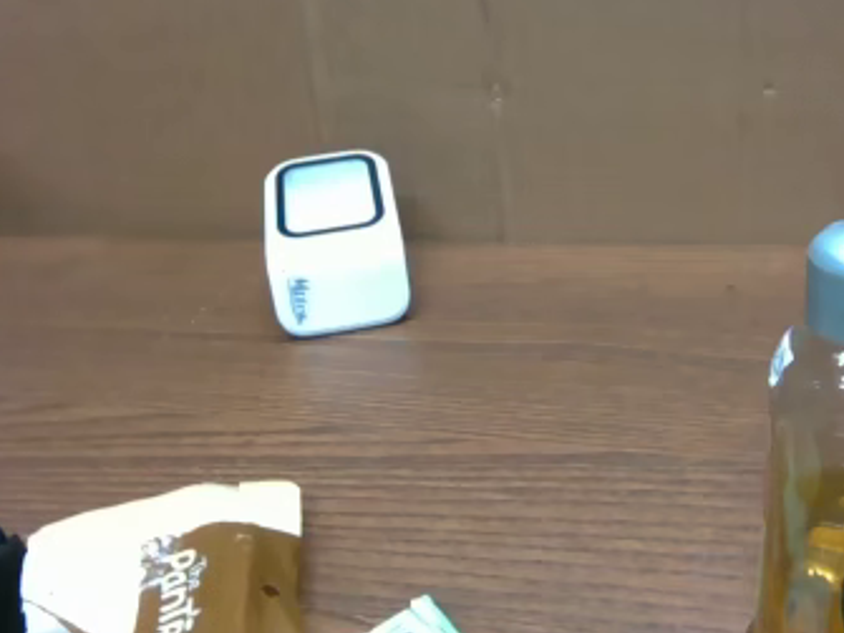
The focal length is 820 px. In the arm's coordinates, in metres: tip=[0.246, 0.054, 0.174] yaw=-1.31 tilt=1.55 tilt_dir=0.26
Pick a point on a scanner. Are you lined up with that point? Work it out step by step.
Scanner: at (338, 240)
Spot straight below the gripper: below the image
Error right in the image: about -0.090 m
Error up in the image: about 0.418 m
Image right, in the arm's axes = (cos(yaw), sin(yaw)) = (cos(-1.31), sin(-1.31)) = (0.258, -0.966)
Image up, in the arm's axes = (-sin(yaw), cos(yaw)) = (0.966, 0.258)
Move = error right * image right + error up * image up = -0.090 * (0.258, -0.966) + 0.418 * (0.966, 0.258) = (0.381, 0.195) m
Goal = tip + move = (0.246, 0.054) + (0.381, 0.195) = (0.627, 0.249) m
Distance to move = sqrt(0.381^2 + 0.195^2) = 0.428 m
Lined up (within 0.02 m)? 0.428 >= 0.02, so no
